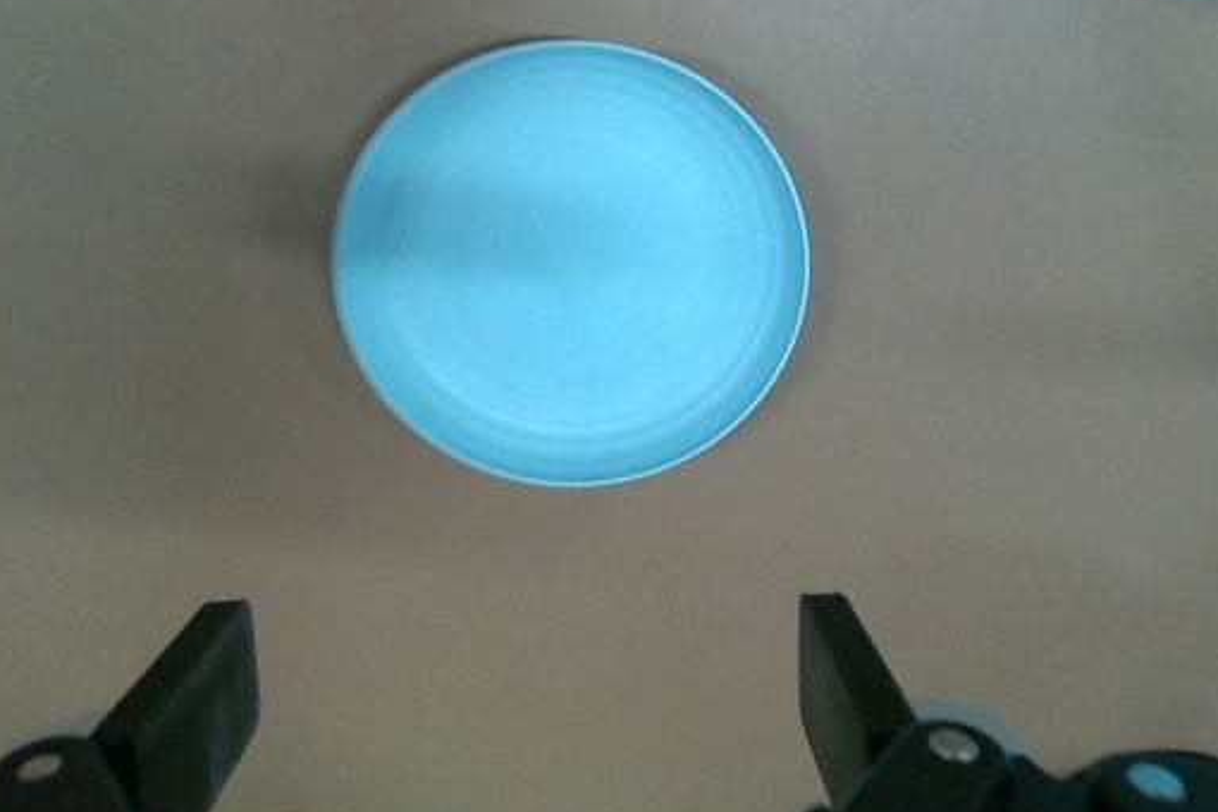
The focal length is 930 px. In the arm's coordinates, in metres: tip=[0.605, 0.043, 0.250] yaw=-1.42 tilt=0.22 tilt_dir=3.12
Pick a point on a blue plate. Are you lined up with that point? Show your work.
Blue plate: at (569, 263)
Spot straight below the gripper: (581, 218)
Gap right in the image ≈ -0.005 m
Gap up in the image ≈ -0.021 m
Image right, in the arm's axes = (cos(yaw), sin(yaw)) = (cos(-1.42), sin(-1.42)) = (0.150, -0.989)
Image up, in the arm's axes = (-sin(yaw), cos(yaw)) = (0.989, 0.150)
Move = gap right × image right + gap up × image up = -0.005 × (0.150, -0.989) + (-0.021) × (0.989, 0.150) = (-0.022, 0.002) m
New position = tip + move = (0.605, 0.043) + (-0.022, 0.002) = (0.583, 0.045) m
Distance to move = √((-0.022)² + 0.002²) = 0.022 m
Lined up (within 0.02 m)? 0.022 ≥ 0.02, so no
